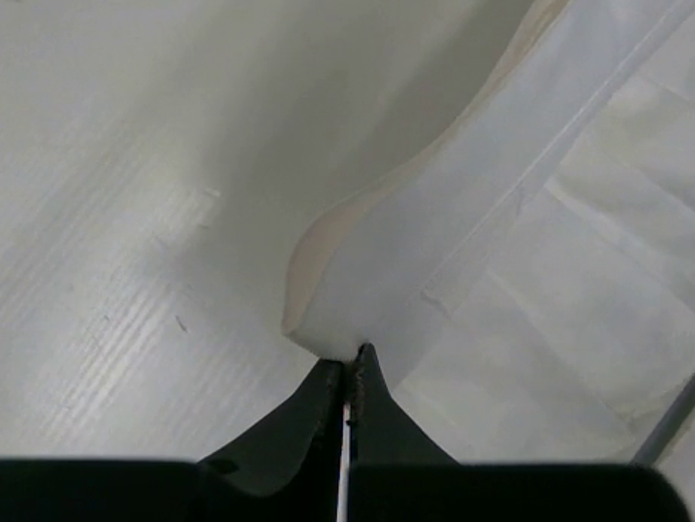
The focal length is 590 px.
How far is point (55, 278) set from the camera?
28.1cm

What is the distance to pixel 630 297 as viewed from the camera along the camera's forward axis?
32.0 cm

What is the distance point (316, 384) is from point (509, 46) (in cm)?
23.0

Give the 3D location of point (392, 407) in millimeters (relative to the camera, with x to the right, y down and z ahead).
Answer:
(8, 25, 100)

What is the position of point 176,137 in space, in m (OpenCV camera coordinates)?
(-0.081, -0.058, 0.284)

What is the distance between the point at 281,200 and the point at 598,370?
7.86 inches

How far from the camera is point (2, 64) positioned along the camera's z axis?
268mm

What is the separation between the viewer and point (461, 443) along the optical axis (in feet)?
1.045

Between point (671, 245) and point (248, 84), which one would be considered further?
point (671, 245)

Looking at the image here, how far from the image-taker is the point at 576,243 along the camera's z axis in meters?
0.316

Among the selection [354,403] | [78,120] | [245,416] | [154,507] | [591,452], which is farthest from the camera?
[591,452]

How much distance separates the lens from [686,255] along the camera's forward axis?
0.325 m

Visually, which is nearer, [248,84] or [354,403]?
[354,403]

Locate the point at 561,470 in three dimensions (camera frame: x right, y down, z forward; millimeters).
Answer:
(12, 12, 33)

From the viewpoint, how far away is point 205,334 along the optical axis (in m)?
0.296

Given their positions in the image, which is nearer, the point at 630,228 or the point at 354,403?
the point at 354,403

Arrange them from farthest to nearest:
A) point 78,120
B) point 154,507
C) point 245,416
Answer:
point 245,416 → point 78,120 → point 154,507

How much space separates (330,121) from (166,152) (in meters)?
0.080

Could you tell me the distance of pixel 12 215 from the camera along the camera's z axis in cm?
27.5

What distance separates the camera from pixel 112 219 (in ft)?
0.927

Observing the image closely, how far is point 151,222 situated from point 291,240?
0.067 m

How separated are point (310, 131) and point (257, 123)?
0.026 metres

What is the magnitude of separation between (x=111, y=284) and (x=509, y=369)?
211 millimetres
